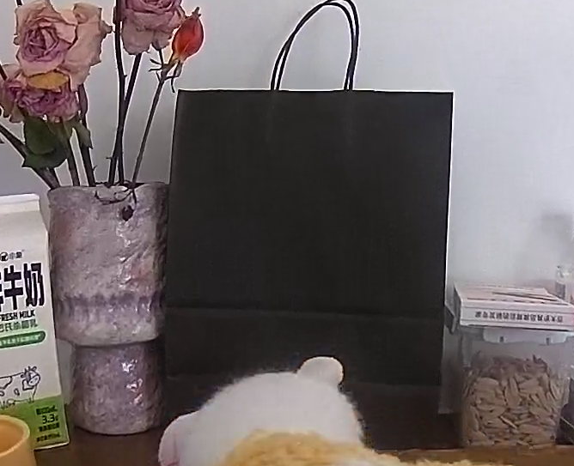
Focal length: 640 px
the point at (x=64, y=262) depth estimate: 576 mm
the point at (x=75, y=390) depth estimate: 611 mm
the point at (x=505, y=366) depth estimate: 543 mm
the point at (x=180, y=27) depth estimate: 458 mm
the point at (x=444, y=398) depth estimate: 597 mm
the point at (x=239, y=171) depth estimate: 574 mm
